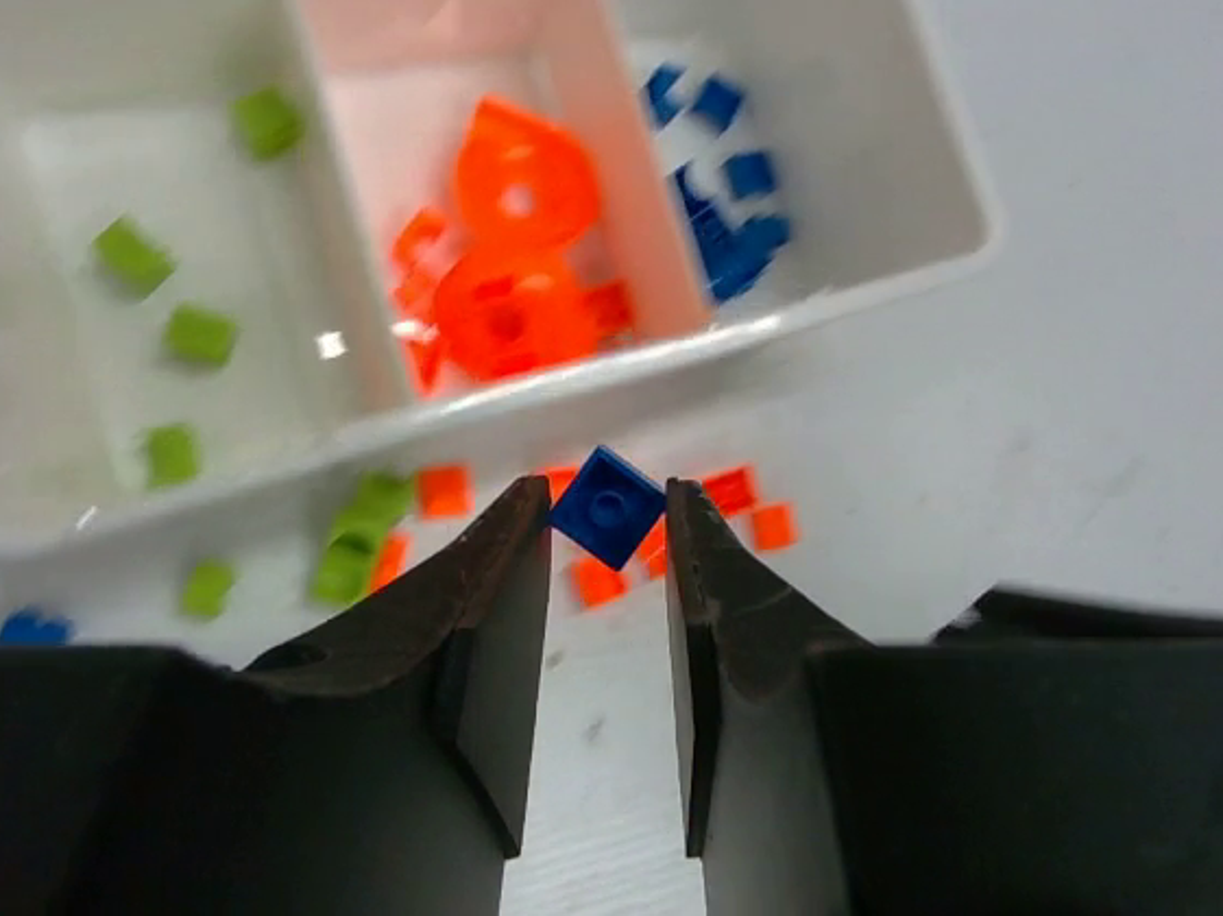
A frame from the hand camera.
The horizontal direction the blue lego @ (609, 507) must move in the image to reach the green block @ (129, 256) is left.
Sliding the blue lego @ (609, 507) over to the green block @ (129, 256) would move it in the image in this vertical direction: up.
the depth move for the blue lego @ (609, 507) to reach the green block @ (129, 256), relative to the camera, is farther
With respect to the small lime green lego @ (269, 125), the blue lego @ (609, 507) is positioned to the right in the frame.
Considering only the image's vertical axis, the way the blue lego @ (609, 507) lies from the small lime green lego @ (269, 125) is down.
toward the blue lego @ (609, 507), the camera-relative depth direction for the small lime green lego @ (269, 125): closer
